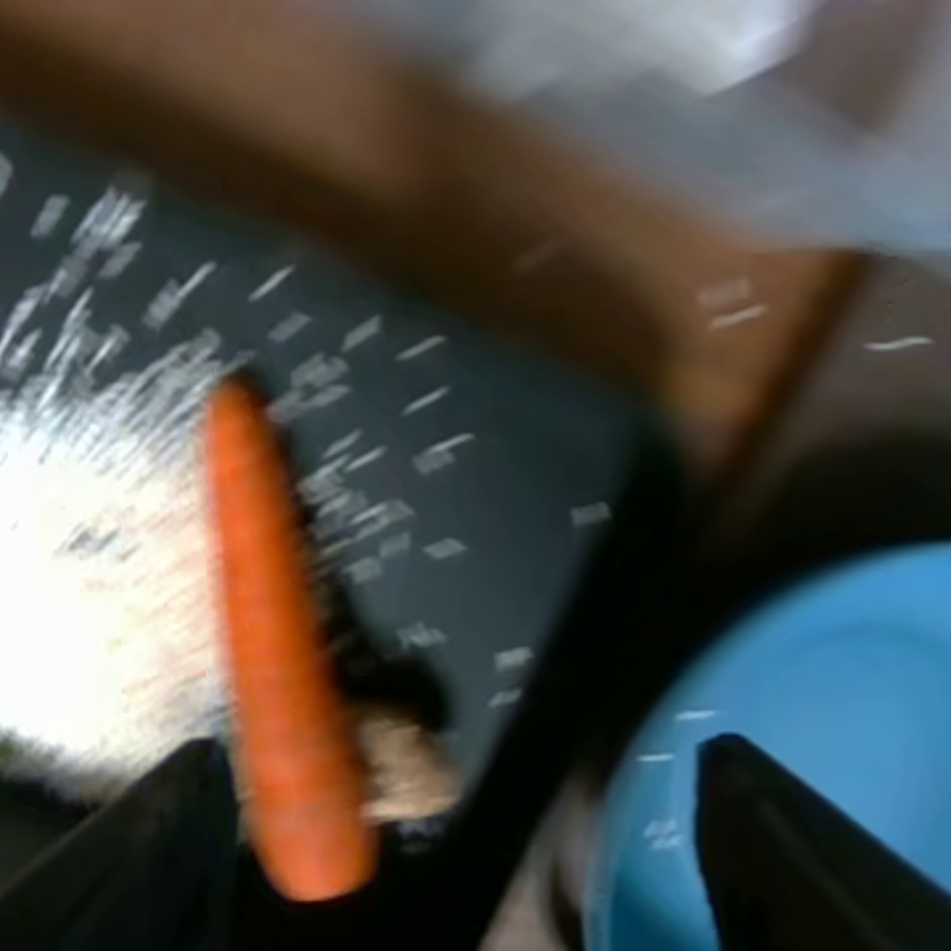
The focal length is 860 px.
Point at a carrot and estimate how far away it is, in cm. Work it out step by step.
Location: (297, 756)
Edges: (237, 382), (323, 898)
Apparent span = sqrt((323 - 237)^2 + (898 - 382)^2) = 523 px
Physical span ≈ 14.0 cm
Distance from the camera = focal length * physical span / apparent span = 860 * 14.0 / 523 = 23.0 cm
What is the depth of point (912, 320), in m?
0.27
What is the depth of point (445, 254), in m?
0.25
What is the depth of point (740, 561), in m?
0.28
